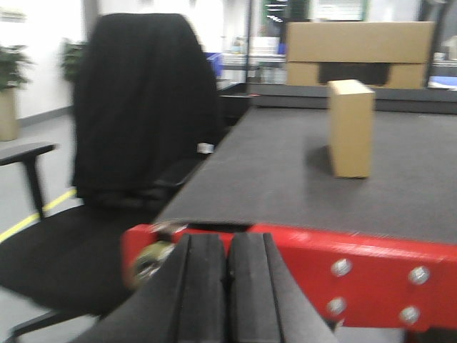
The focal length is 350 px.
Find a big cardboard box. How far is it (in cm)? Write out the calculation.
Location: (383, 53)
Edges: (360, 22), (360, 78)
Size in the image = 78 − 22 = 56 px
Actual size ≈ 18.6 cm
Depth = focal length × actual size ÷ size in the image = 350 × 18.6 ÷ 56 = 116.3 cm
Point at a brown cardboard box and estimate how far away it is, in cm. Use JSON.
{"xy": [351, 99], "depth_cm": 54.7}
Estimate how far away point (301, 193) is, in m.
0.542
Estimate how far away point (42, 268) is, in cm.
100.2
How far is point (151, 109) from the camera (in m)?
1.179
